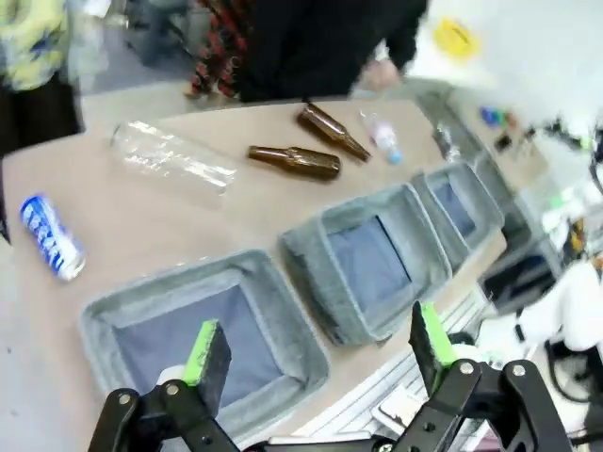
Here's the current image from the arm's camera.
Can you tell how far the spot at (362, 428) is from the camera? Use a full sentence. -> From where the picture was taken, the spot at (362, 428) is about 63.6 cm away.
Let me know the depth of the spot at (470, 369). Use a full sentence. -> From the viewpoint of this photo, the spot at (470, 369) is 8.9 cm away.
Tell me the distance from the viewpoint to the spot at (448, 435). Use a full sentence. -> In this image, the depth of the spot at (448, 435) is roughly 7.0 cm.
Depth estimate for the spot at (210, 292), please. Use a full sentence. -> The depth of the spot at (210, 292) is 49.4 cm.
